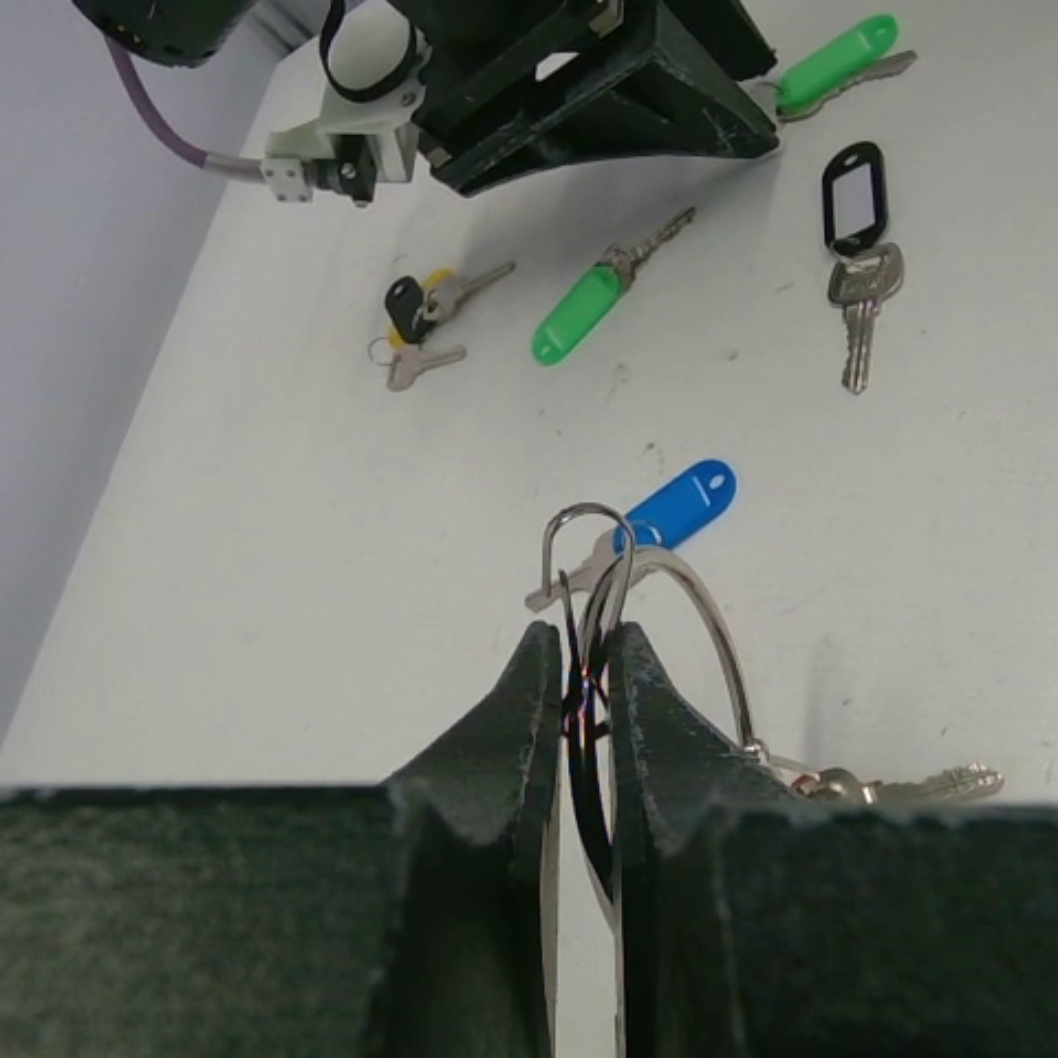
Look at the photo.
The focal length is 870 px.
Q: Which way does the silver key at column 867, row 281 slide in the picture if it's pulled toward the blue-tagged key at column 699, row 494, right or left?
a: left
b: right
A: a
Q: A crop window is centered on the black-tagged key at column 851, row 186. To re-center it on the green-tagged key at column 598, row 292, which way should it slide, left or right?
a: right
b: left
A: b
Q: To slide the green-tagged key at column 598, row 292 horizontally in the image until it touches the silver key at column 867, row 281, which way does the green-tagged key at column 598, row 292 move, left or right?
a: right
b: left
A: a
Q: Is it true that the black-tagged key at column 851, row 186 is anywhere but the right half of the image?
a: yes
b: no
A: b
